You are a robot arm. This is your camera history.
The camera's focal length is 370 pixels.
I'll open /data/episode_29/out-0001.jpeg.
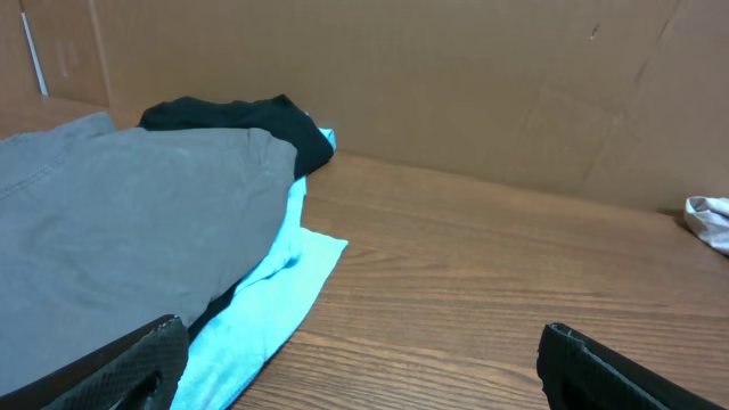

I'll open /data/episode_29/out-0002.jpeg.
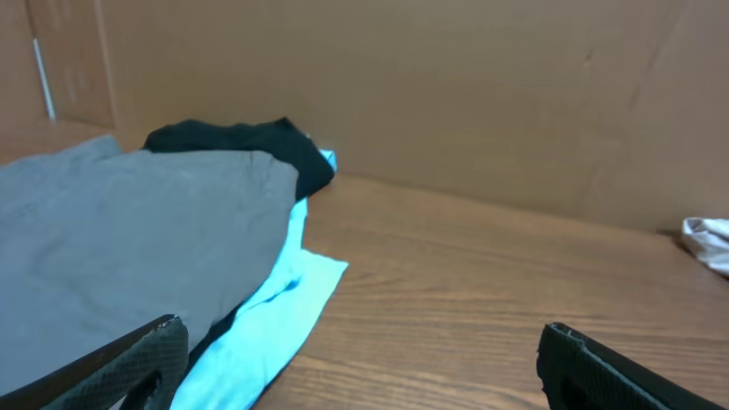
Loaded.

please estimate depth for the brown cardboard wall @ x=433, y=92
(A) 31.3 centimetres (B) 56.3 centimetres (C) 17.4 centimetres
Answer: B
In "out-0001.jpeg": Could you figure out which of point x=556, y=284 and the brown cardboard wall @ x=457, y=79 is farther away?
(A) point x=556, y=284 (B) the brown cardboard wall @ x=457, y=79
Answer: B
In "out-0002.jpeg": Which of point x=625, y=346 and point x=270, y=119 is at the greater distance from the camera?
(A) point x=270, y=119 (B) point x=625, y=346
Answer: A
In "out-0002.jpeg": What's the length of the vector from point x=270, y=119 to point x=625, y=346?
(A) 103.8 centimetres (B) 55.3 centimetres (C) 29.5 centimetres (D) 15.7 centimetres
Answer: B
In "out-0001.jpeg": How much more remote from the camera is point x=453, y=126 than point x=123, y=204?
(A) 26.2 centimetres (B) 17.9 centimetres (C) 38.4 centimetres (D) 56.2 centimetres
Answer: A
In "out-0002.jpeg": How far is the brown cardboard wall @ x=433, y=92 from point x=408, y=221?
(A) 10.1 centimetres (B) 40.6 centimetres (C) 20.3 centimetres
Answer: C
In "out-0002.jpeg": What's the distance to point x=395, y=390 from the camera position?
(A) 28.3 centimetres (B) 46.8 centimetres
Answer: A
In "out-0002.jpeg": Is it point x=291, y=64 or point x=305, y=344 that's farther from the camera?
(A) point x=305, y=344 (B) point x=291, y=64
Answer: B
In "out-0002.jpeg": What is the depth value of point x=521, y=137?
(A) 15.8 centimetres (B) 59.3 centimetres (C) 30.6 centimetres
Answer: B
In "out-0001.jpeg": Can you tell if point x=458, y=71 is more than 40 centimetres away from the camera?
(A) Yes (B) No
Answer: A
